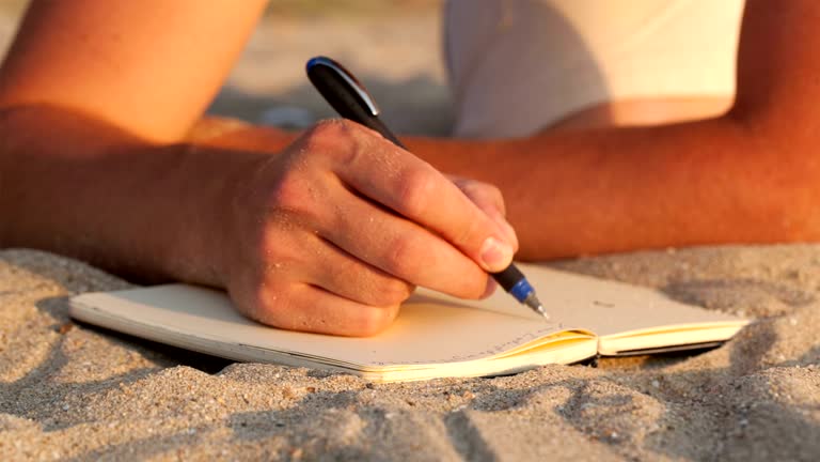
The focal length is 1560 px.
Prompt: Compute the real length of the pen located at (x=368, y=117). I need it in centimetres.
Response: I make the pen located at (x=368, y=117) about 12.7 centimetres.

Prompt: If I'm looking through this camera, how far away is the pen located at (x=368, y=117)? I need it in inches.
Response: Somewhere near 22.4 inches.

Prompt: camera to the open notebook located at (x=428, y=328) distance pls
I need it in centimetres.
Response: Close to 55.8 centimetres.

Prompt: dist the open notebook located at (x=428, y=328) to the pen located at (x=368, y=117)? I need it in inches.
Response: Best guess: 3.2 inches.

